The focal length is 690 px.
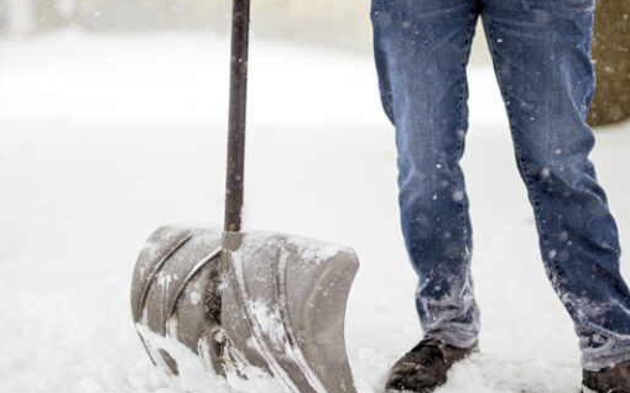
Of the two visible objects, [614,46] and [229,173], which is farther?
[614,46]

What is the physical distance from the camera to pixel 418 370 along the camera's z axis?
1.58m

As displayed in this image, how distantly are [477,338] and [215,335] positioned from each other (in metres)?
0.67

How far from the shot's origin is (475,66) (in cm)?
1581

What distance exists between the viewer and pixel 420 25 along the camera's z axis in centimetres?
146

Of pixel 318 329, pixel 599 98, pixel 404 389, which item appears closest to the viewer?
pixel 318 329

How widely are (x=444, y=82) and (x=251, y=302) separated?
619 millimetres

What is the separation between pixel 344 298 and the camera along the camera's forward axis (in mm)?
1343

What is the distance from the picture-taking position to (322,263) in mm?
1317

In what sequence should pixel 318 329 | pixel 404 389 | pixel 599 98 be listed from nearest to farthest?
pixel 318 329, pixel 404 389, pixel 599 98

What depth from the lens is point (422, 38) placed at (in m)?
1.47

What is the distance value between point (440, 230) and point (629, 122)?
3.34 m

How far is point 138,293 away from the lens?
1.51 m

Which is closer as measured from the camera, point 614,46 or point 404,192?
point 404,192

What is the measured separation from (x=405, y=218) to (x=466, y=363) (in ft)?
1.25

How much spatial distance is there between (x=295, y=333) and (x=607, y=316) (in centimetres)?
67

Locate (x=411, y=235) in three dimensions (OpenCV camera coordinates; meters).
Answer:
(0.22, 0.09, 1.58)

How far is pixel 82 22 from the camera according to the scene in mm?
17862

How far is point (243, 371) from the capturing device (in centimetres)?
141

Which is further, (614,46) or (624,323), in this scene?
(614,46)

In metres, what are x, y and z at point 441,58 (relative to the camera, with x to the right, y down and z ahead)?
(0.27, -0.30, 1.48)

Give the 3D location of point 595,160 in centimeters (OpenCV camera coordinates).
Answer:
(151, -20, 373)

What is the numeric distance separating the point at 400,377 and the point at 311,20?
59.3 feet
